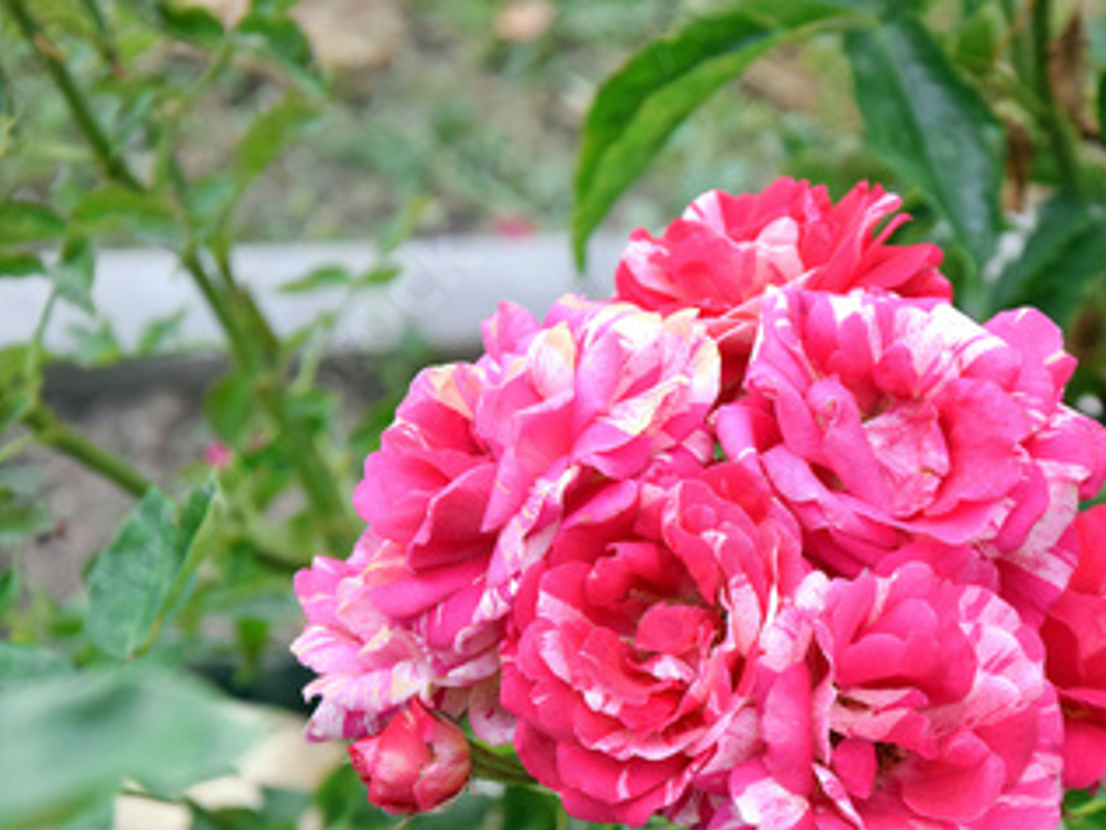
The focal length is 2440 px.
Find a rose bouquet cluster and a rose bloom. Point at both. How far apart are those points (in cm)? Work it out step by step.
Rose bouquet cluster: pixel (778, 579), depth ≈ 44.0 cm
Rose bloom: pixel (519, 457), depth ≈ 45.4 cm
Offset in the image plane ≈ 5.3 cm
Depth offset = 45.4 − 44.0 = 1.4 cm
Total distance = √(offset in the image plane² + depth offset²) = √(5.3² + 1.4²) = 5.5 cm
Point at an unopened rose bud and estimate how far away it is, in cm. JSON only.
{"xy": [414, 761], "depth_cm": 45.9}
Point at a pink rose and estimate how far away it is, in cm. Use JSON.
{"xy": [918, 432], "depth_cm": 45.8}
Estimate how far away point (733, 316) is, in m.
0.484
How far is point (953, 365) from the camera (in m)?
0.459
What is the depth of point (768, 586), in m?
0.439
